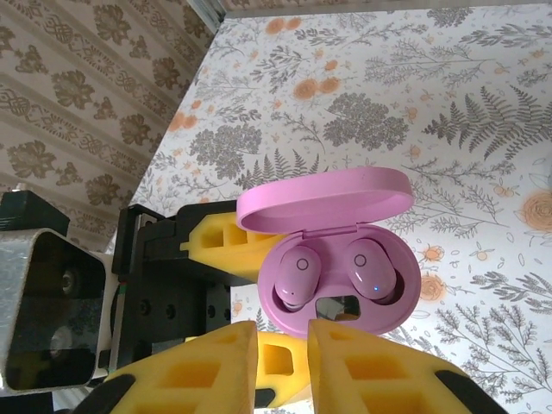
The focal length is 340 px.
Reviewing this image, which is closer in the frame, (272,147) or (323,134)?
(323,134)

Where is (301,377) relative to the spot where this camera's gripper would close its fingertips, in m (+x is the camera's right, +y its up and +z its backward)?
(0.007, -0.026, -0.027)

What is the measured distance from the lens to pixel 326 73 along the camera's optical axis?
0.542 meters

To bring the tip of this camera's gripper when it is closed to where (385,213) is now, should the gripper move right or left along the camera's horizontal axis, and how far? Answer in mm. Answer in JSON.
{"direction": "right", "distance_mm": 37}

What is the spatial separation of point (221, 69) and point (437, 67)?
402 millimetres

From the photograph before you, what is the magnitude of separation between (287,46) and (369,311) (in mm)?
587

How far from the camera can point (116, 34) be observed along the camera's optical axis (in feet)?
2.045

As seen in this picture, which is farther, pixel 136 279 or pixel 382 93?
pixel 382 93

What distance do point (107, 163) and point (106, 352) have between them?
620 millimetres

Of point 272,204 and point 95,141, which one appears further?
point 95,141

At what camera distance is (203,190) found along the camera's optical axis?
578mm

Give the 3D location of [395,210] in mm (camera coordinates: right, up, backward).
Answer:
(41, -1, -118)

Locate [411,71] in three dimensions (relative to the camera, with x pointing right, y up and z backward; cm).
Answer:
(18.8, 19.2, -47.2)

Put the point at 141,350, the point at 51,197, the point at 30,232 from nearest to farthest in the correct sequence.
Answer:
the point at 30,232 → the point at 141,350 → the point at 51,197

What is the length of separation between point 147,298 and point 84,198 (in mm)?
609

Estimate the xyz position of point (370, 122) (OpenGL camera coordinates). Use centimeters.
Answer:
(13.0, 11.8, -47.5)

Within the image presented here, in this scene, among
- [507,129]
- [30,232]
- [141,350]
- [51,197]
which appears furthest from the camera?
[51,197]

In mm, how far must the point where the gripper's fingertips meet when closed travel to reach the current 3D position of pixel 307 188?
42

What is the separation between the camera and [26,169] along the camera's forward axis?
566mm

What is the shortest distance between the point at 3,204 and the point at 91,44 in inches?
24.64

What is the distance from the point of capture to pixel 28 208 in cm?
10.2

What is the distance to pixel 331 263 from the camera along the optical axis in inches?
4.92

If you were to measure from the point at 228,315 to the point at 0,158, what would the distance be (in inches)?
21.95

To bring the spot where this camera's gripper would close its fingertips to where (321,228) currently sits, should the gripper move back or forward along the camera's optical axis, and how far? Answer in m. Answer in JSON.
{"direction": "forward", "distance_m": 0.039}

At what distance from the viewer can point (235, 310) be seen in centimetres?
47.2

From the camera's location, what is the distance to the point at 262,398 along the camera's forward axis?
12.1cm

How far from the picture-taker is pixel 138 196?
2.138 feet
